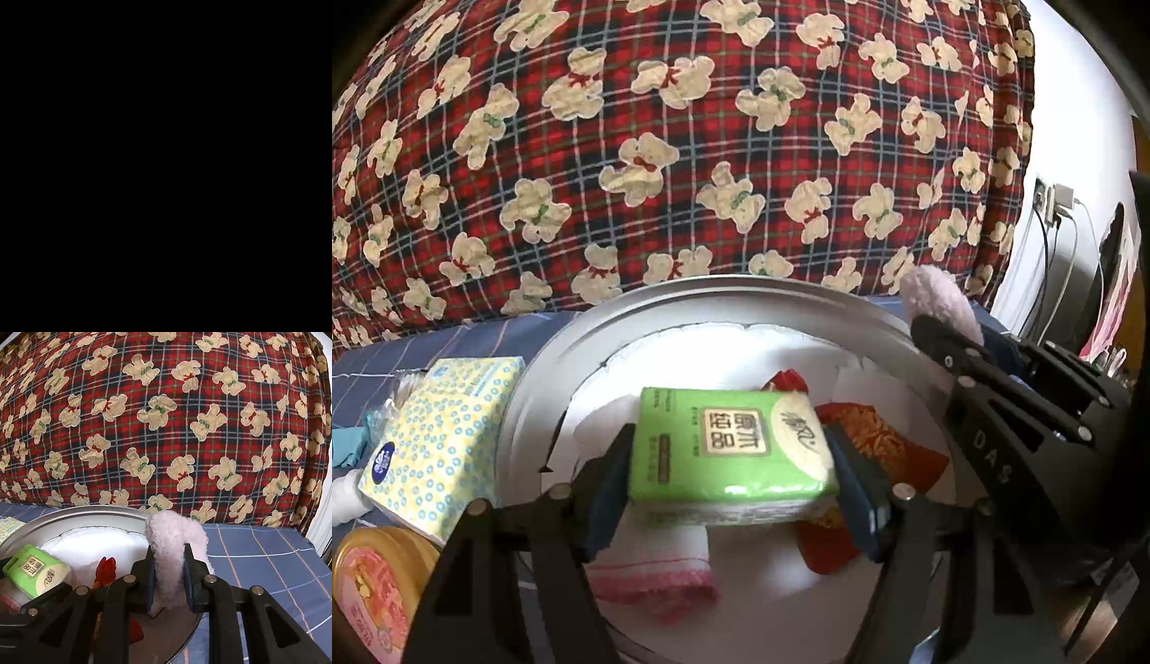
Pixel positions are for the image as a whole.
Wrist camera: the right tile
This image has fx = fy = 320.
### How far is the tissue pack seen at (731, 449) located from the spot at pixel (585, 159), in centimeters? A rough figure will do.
28 centimeters

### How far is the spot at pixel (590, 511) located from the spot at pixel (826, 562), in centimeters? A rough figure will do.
11 centimeters

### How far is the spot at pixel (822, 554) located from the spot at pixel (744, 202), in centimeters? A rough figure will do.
31 centimeters

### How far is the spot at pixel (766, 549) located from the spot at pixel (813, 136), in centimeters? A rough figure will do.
36 centimeters

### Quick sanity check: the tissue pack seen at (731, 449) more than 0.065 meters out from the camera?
yes

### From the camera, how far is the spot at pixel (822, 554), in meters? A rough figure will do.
0.12 meters

